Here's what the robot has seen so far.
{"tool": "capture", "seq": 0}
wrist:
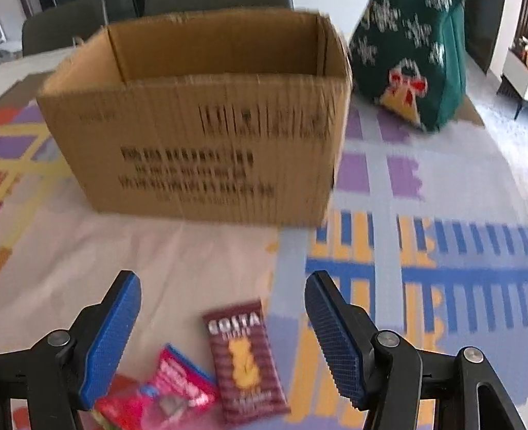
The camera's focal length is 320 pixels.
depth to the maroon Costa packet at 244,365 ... 20.3 centimetres
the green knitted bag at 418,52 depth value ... 30.0 centimetres
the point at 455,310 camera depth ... 22.9 centimetres
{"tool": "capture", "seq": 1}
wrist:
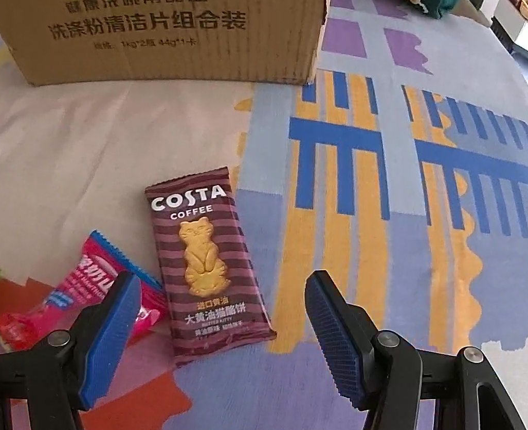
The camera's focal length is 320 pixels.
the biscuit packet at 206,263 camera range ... 14.0 centimetres
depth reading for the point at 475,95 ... 22.0 centimetres
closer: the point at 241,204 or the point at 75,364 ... The point at 75,364
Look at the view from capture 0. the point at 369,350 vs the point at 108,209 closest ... The point at 369,350
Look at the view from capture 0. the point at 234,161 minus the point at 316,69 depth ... -7.6 centimetres
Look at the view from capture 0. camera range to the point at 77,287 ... 24.5 centimetres
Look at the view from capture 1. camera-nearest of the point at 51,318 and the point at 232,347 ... The point at 51,318
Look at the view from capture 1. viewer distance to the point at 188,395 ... 12.3 centimetres
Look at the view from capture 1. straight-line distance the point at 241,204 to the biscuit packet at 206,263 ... 4.0 centimetres
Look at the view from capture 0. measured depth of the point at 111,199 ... 27.3 centimetres
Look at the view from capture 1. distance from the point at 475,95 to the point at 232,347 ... 27.2 centimetres
